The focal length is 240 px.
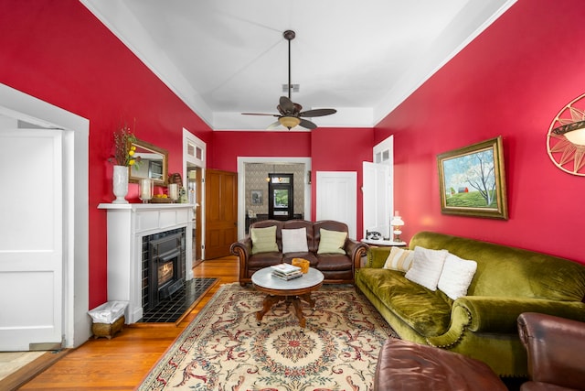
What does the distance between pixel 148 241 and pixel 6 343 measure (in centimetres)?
130

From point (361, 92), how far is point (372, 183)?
1.82 m

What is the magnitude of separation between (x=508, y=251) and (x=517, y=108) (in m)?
1.21

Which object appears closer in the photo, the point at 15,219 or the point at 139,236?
the point at 15,219

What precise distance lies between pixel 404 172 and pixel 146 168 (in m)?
3.90

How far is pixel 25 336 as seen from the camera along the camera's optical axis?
2.06 meters

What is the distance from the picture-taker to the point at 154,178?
3.24 m

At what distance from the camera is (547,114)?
1.84 meters

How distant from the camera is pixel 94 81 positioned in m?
2.31

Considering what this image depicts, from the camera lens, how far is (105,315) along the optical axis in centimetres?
231

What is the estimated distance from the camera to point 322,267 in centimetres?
365

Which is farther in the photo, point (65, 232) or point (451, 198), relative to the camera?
point (451, 198)

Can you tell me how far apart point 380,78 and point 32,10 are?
14.0 feet

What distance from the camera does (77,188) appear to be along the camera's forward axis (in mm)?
2123

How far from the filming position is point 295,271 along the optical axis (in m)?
2.75

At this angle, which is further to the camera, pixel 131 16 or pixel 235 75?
pixel 235 75

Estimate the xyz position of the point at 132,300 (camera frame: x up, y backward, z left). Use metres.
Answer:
(-1.13, -2.60, 1.72)

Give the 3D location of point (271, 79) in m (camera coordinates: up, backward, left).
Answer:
(1.99, -4.14, 0.37)

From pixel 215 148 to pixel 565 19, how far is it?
570 centimetres

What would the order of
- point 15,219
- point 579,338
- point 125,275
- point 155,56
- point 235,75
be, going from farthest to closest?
point 235,75 > point 155,56 > point 125,275 > point 15,219 > point 579,338

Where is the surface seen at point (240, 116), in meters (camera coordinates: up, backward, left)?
(1.89, -5.80, 1.24)

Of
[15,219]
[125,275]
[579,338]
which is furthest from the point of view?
[125,275]

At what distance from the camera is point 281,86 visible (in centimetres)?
441
